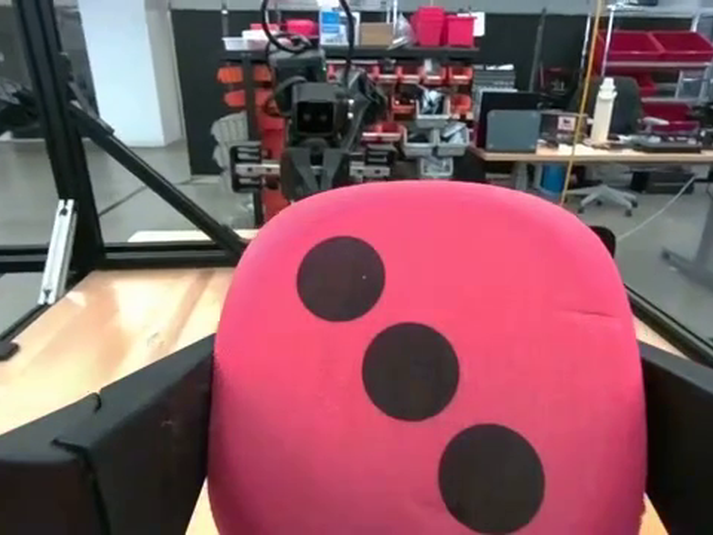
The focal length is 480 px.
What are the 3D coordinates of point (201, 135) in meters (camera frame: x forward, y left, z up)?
(4.101, 1.311, 1.112)

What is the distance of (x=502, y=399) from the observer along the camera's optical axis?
0.080 m

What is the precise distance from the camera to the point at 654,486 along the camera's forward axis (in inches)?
3.33

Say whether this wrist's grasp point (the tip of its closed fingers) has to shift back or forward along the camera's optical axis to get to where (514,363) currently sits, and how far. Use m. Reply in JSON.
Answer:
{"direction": "back", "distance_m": 0.029}

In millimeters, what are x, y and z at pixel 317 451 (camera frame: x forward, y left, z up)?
(82, 7, -31)

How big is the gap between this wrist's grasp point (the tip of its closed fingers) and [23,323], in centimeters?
61.1

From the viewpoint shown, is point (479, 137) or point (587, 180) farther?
point (587, 180)

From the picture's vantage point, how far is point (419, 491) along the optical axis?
0.080m

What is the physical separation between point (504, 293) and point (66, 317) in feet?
2.040

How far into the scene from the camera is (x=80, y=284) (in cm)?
66.9

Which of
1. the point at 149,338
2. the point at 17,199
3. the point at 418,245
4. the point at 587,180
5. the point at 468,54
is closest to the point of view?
the point at 418,245

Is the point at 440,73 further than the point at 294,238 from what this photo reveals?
Yes

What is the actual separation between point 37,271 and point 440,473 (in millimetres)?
794

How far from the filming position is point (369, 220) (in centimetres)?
8.6

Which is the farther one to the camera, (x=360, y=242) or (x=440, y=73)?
(x=440, y=73)

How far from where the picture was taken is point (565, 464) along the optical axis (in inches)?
3.14

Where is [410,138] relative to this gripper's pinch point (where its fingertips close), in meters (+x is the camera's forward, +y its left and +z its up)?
(2.129, -0.241, 0.616)

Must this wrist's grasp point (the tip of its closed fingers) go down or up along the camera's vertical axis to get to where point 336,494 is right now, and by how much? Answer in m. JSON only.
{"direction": "down", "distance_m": 0.019}

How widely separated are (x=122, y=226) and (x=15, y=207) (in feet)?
3.315

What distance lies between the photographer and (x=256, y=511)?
3.26 inches

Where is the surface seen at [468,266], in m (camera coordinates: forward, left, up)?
(0.083, -0.019, 0.000)

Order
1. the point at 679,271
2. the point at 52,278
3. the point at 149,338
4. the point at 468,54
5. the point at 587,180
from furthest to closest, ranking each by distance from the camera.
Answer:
the point at 587,180
the point at 679,271
the point at 468,54
the point at 52,278
the point at 149,338

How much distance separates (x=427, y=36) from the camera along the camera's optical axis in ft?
6.936

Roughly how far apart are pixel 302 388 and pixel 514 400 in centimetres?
3.6

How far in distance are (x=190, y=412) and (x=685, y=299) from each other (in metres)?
2.963

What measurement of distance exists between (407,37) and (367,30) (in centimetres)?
18.0

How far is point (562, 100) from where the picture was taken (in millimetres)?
4461
